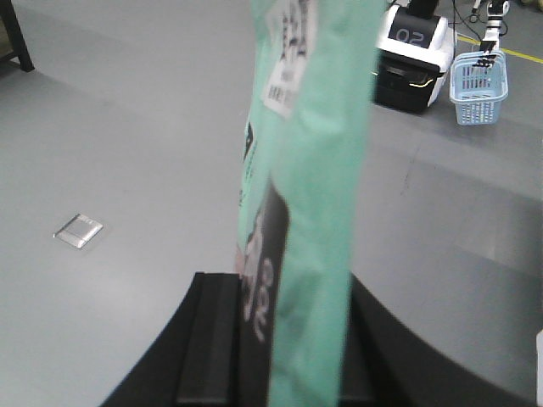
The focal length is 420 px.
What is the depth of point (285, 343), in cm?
8.1
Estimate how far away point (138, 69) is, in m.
2.206
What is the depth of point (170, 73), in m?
2.206
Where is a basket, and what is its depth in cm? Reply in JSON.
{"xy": [478, 86], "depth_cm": 202.7}
